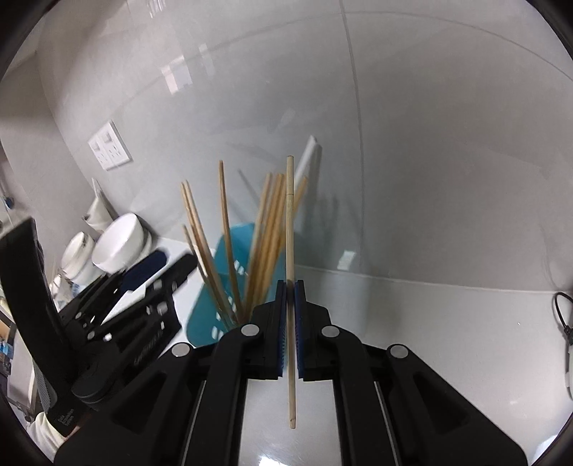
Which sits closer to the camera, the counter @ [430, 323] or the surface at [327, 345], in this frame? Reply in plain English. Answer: The surface at [327, 345], it seems.
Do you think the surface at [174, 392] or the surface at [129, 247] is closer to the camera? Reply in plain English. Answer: It's the surface at [174, 392].
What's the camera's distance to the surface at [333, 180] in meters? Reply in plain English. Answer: Roughly 0.220 metres.
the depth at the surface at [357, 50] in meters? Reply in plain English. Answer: It's about 0.115 metres away.
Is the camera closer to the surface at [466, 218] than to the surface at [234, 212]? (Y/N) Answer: Y
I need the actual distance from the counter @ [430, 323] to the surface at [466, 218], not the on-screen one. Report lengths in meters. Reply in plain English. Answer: Roughly 0.156 metres in a straight line.
